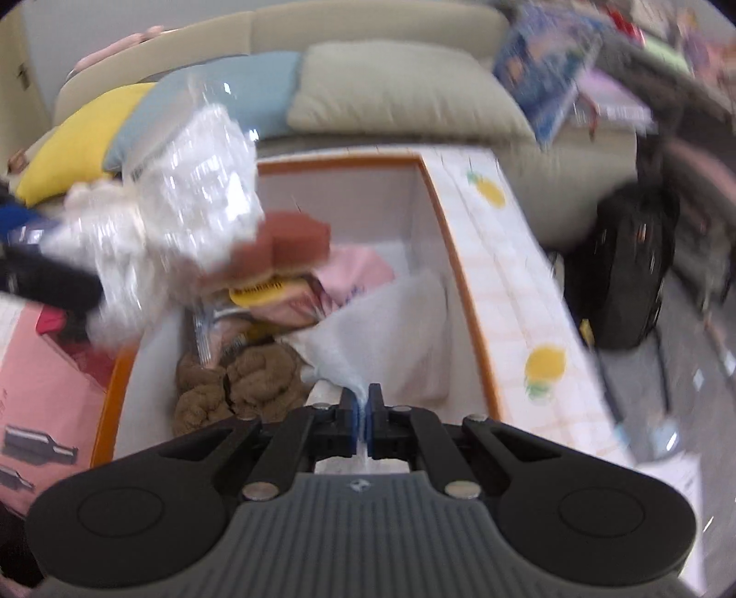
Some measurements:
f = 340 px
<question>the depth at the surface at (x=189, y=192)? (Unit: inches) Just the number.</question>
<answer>4.0</answer>
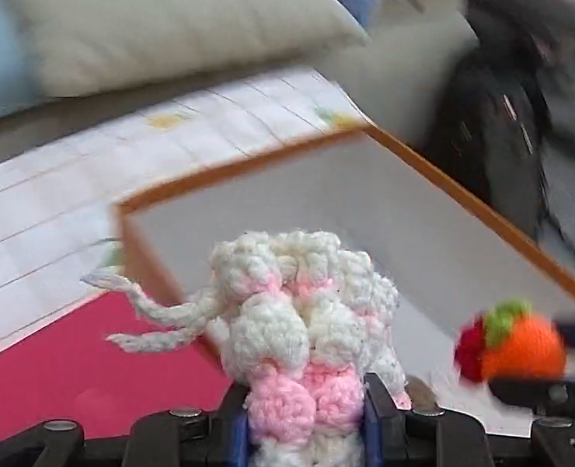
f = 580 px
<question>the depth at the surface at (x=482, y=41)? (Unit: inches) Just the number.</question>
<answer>39.0</answer>
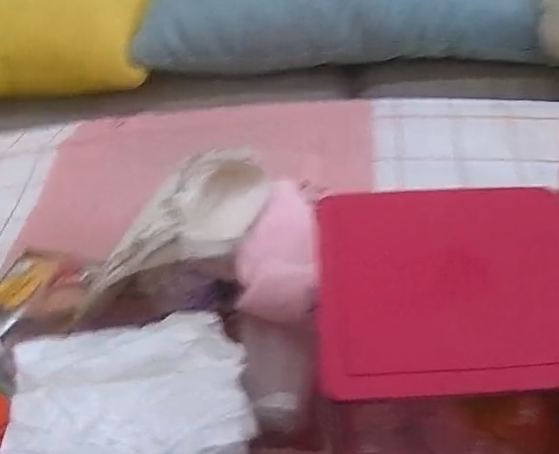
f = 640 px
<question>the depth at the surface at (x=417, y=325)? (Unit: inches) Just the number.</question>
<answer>9.3</answer>
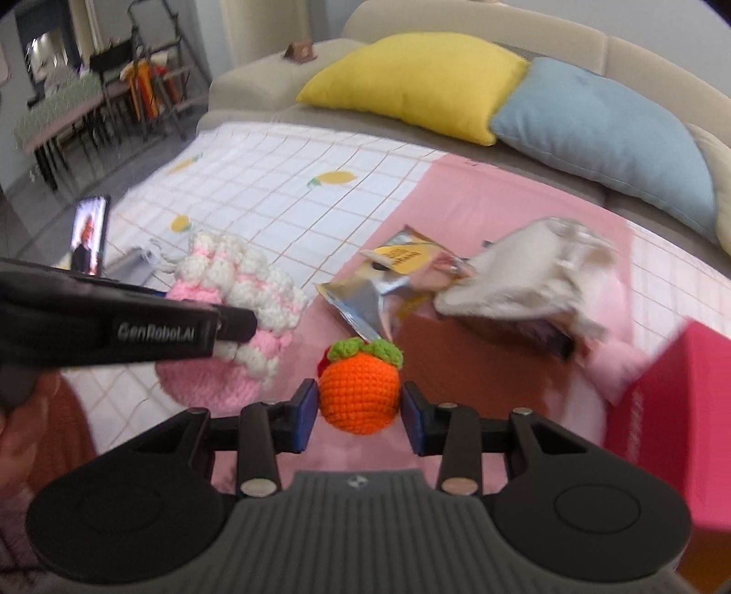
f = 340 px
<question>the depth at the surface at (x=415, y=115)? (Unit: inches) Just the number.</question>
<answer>19.8</answer>
